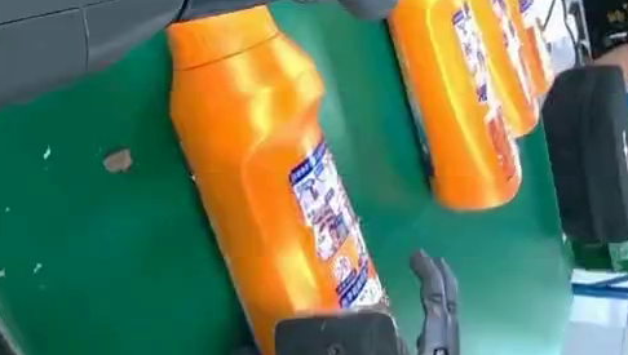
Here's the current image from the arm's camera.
- dist the point at (x=180, y=165) to the point at (x=272, y=125) (m): 0.050
- dist the point at (x=234, y=125) to the point at (x=266, y=140) (m): 0.016
- dist the point at (x=14, y=306) to the point at (x=228, y=191) (m): 0.099
- range to the point at (x=228, y=191) (m): 0.252
- measured depth of the point at (x=499, y=110) (m): 0.500
- the point at (x=180, y=165) distance from viewpoint (m): 0.263
